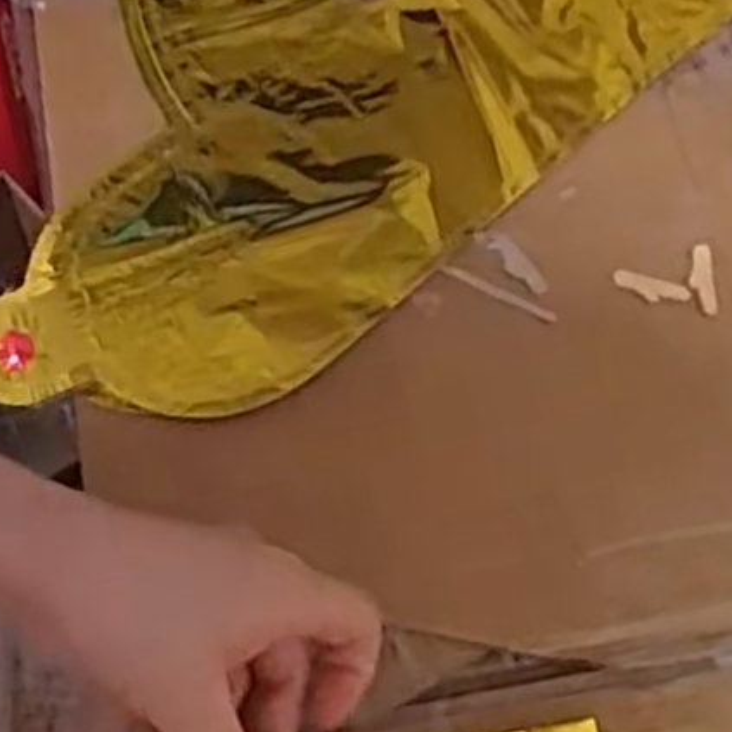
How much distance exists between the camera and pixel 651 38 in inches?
20.14

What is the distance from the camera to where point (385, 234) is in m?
0.460

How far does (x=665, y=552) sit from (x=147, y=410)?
18.7 cm

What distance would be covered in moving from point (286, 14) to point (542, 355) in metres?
0.180

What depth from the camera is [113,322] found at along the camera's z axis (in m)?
0.435

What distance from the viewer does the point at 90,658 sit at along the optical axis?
1.125 feet

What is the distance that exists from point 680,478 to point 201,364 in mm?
174

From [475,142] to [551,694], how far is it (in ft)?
0.688

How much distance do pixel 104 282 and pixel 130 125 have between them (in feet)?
0.244

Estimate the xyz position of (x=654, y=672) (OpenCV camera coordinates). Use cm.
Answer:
(9.4, 10.1, 41.7)

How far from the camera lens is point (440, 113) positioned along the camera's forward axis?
48.6cm

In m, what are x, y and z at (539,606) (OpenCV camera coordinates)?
(0.058, 0.081, 0.421)

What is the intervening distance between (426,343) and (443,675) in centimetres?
11.8

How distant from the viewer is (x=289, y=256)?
1.492 feet

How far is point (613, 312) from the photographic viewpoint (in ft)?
1.520

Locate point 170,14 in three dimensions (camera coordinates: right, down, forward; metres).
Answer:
(-0.082, -0.149, 0.496)

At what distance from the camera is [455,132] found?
48.2 cm

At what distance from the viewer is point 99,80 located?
18.79 inches
